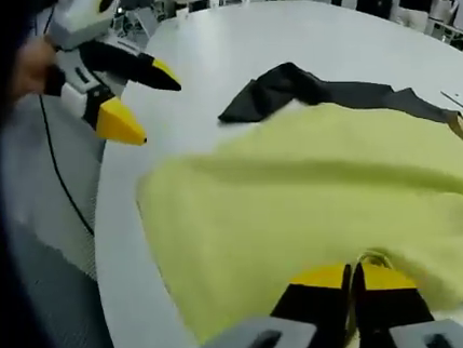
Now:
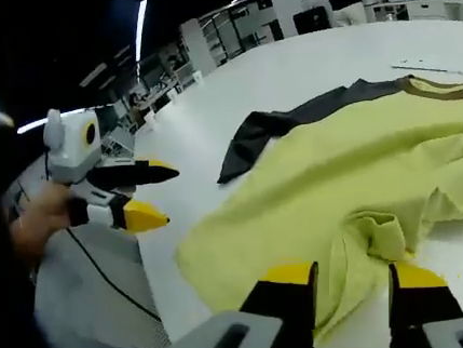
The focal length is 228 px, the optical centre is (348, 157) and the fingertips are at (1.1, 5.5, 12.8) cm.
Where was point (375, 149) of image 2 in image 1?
[402, 175]
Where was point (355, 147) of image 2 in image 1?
[383, 161]
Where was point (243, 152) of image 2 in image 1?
[259, 100]
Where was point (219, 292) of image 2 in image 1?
[174, 250]
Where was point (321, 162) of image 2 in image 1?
[343, 158]
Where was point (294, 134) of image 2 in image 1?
[323, 109]
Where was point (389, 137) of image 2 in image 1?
[419, 169]
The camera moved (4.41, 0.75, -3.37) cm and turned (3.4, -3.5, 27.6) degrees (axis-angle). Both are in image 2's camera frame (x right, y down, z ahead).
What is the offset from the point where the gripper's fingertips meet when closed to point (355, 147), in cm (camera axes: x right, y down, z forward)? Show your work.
In image 1: (383, 161)
Lens distortion: small
Corrected for the turn = (383, 161) rotated by (-3.4, 3.5, -27.6) degrees = (398, 154)
Parallax in x = 398 - 355 = 43 px
Pixels from centre = 398 - 348 = 50 px
Depth = (focal length × move right - pixels from centre × move ahead) / parallax = (228 × 4.41 - 50 × (-3.37)) / 43 = (1005.48 - (-168.5)) / 43 = 1173.98 / 43 = 27.3 cm
Right of the camera = (x - centre x) × depth / focal length = (355 - 348) × 27.3 / 228 = 0.8 cm
Down from the camera = (y - centre y) × depth / focal length = (147 - 157) × 27.3 / 228 = -1.2 cm
From the fingertips = (right, down, depth) - fingertips = (0.8, -1.2, 27.3) - (1.1, 5.5, 12.8) = (-0.3, -6.7, 14.5) cm
Would closing now pinch that exact spot? no
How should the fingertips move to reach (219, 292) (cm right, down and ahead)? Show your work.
In image 1: (174, 250)
Lens distortion: too large to triangulate
Depth ≈ 16.4 cm
Right of the camera ≈ -12.3 cm
Down from the camera ≈ 12.9 cm
From the fingertips = (right, down, depth) - fingertips = (-12.3, 12.9, 16.4) - (1.1, 5.5, 12.8) = (-13.4, 7.4, 3.6) cm
Would closing now pinch that exact spot? no
